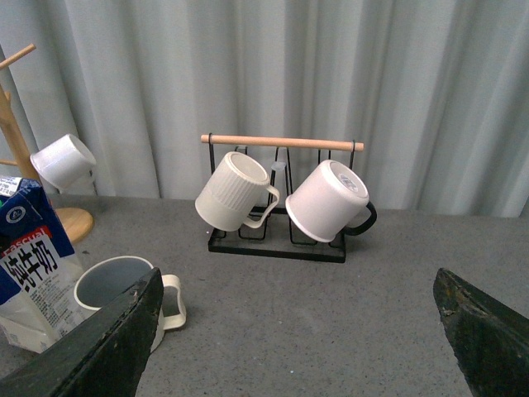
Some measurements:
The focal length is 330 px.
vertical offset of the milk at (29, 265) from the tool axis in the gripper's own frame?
136 mm down
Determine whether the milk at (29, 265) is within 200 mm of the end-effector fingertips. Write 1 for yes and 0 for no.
0
